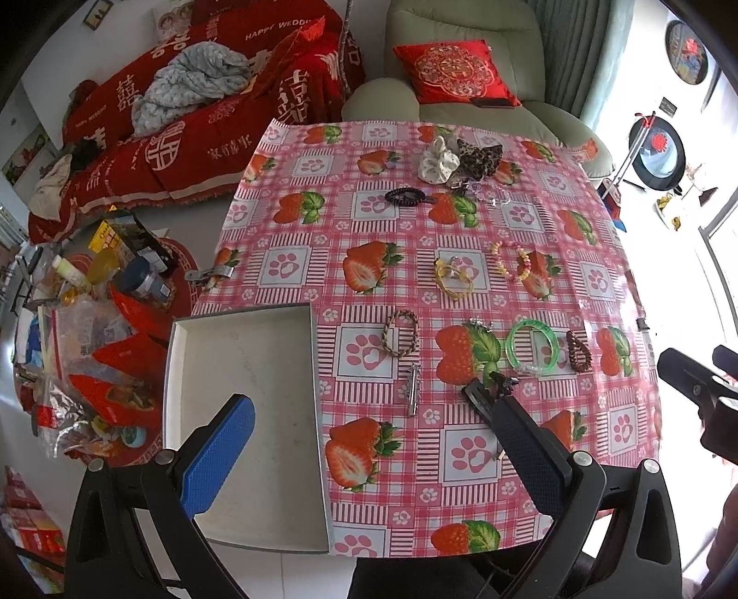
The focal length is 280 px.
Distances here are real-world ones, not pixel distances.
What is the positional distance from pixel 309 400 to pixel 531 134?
978 millimetres

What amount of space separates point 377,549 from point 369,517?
45 mm

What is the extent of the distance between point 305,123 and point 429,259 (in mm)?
873

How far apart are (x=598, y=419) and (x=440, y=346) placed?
259mm

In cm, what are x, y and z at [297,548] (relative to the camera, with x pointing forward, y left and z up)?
(22.5, 8.1, -25.4)

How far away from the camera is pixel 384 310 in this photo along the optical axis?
1.191 feet

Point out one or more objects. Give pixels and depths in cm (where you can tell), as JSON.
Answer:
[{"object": "table", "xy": [544, 230], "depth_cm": 41.0}, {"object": "white tray", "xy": [245, 322], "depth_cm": 35.1}, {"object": "leopard-print scrunchie", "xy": [480, 156], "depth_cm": 44.7}, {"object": "white scrunchie", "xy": [438, 159], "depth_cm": 44.8}, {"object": "silver bar clip", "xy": [413, 387], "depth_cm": 32.0}, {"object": "dark coil tie", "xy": [405, 196]}]

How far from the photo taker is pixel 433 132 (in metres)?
0.536

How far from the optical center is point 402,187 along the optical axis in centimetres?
44.3

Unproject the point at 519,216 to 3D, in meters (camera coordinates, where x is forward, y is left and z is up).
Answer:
(0.424, -0.255, 0.170)

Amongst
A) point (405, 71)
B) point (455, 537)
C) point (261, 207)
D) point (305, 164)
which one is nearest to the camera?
point (455, 537)

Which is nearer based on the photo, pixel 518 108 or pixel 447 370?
pixel 447 370

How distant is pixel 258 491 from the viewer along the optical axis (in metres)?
0.270

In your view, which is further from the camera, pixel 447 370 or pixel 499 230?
pixel 499 230

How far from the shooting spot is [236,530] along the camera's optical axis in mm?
247

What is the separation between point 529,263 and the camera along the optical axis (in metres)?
0.379

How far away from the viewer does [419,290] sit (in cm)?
37.4

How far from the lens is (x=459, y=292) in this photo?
370mm
